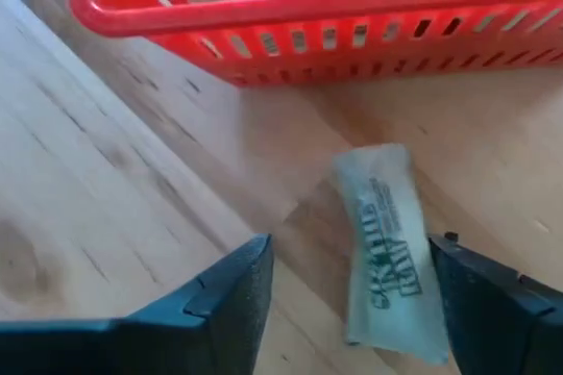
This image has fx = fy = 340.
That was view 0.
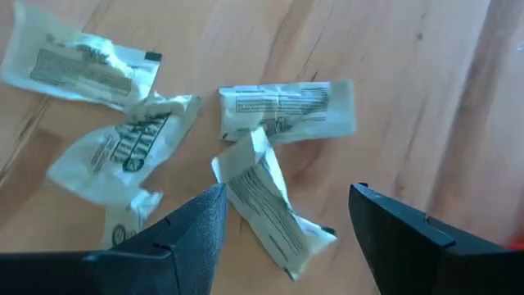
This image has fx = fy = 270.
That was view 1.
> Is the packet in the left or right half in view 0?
Right
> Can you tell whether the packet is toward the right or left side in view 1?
Left
